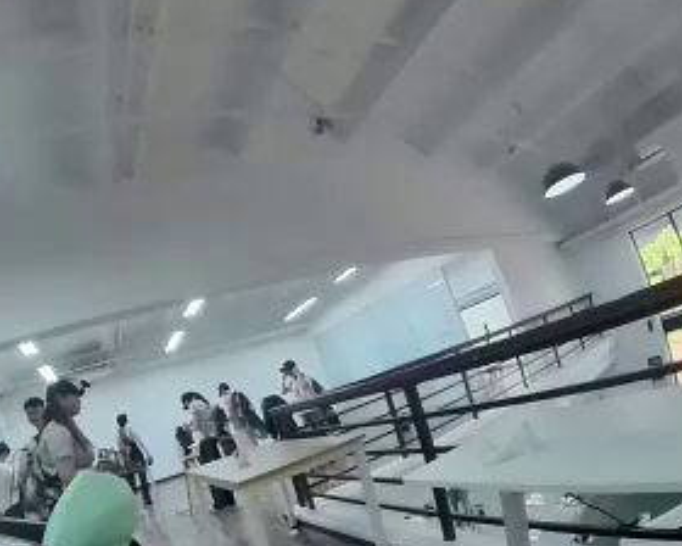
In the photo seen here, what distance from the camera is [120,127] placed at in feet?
8.45

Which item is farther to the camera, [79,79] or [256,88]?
[256,88]

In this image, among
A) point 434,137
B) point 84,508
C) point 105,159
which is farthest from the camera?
point 434,137

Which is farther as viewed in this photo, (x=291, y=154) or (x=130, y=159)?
(x=291, y=154)

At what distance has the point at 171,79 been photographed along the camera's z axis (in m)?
2.70

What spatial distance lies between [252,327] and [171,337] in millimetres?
1360

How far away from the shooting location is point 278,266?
144.84 inches

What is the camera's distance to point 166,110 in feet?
9.54

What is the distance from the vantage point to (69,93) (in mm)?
2109

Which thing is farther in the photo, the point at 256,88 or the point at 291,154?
the point at 291,154

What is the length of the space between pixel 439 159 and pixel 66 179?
481.5 centimetres

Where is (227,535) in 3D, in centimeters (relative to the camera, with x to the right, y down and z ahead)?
(-88.8, 245.5, 280.1)

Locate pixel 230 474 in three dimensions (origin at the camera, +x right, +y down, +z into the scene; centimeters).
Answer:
(-55.8, 112.3, 181.1)

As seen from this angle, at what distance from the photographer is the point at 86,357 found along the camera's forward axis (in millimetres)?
4371

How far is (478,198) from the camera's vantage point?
19.884 feet

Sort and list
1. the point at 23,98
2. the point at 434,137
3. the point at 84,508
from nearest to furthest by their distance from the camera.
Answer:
1. the point at 84,508
2. the point at 23,98
3. the point at 434,137

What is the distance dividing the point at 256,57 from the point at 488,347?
2.75 m

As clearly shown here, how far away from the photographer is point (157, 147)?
10.368ft

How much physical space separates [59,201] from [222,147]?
1.70 m

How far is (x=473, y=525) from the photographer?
1.85m

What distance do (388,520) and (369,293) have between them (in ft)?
14.89

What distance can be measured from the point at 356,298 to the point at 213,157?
359.9cm

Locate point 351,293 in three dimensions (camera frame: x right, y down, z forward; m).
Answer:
(0.186, 0.336, 6.498)
